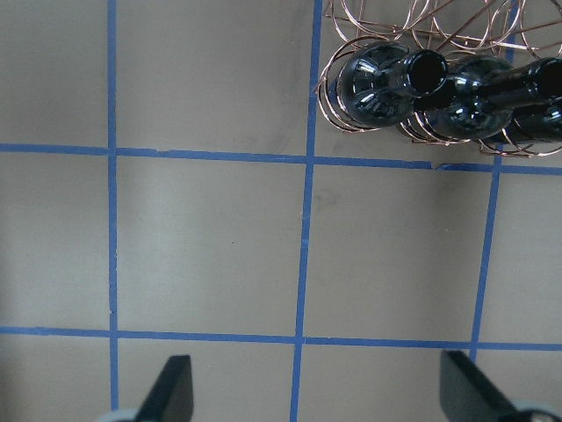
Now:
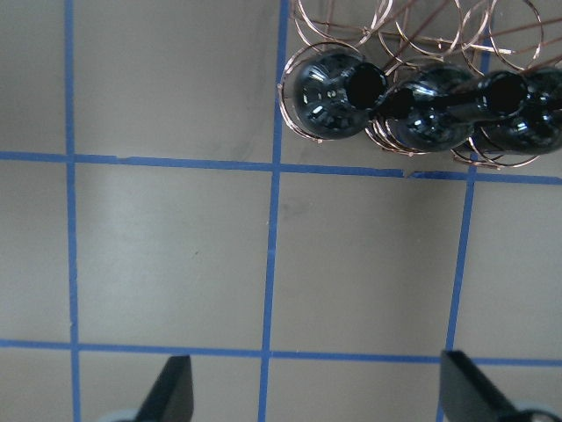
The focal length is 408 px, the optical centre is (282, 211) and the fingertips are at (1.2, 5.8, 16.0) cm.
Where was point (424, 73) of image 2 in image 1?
[464, 65]
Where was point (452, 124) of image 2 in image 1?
[494, 111]
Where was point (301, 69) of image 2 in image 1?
[349, 62]
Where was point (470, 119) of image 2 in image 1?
[515, 105]
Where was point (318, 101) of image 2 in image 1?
[369, 90]
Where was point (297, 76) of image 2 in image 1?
[344, 69]
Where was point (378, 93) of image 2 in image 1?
[440, 78]
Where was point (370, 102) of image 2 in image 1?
[432, 86]
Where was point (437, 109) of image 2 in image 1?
[481, 97]
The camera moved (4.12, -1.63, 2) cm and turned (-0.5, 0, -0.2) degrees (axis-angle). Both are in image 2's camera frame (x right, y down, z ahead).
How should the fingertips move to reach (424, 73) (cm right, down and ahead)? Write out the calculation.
In image 1: (464, 65)
Lens distortion: small
Corrected for the turn = (464, 65) rotated by (0.5, 0, 0.2) degrees = (465, 62)
Parallax in x = 465 - 424 = 41 px
Pixels from centre = 465 - 282 = 183 px
Depth = (focal length * move right - pixels from centre * move ahead) / parallax = (408 * 4.12 - 183 * 2) / 41 = (1680.96 - 366) / 41 = 1314.96 / 41 = 32.1 cm
Right of the camera = (x - centre x) * depth / focal length = (424 - 282) * 32.1 / 408 = 11.2 cm
Down from the camera = (y - centre y) * depth / focal length = (73 - 211) * 32.1 / 408 = -10.9 cm
Offset = (right, down, depth) - fingertips = (11.2, -10.9, 32.1) - (1.2, 5.8, 16.0) = (10.0, -16.7, 16.1) cm
Would the fingertips close on that exact spot? no
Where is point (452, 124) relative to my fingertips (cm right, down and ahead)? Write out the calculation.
In image 1: (494, 111)
Lens distortion: small
Corrected for the turn = (494, 111) rotated by (0.5, 0, 0.2) degrees = (495, 108)
Parallax in x = 495 - 452 = 43 px
Pixels from centre = 495 - 282 = 213 px
Depth = (focal length * move right - pixels from centre * move ahead) / parallax = (408 * 4.12 - 213 * 2) / 43 = (1680.96 - 426) / 43 = 1254.96 / 43 = 29.2 cm
Right of the camera = (x - centre x) * depth / focal length = (452 - 282) * 29.2 / 408 = 12.2 cm
Down from the camera = (y - centre y) * depth / focal length = (124 - 211) * 29.2 / 408 = -6.2 cm
Offset = (right, down, depth) - fingertips = (12.2, -6.2, 29.2) - (1.2, 5.8, 16.0) = (11.0, -12.0, 13.2) cm
Would the fingertips close on that exact spot? no
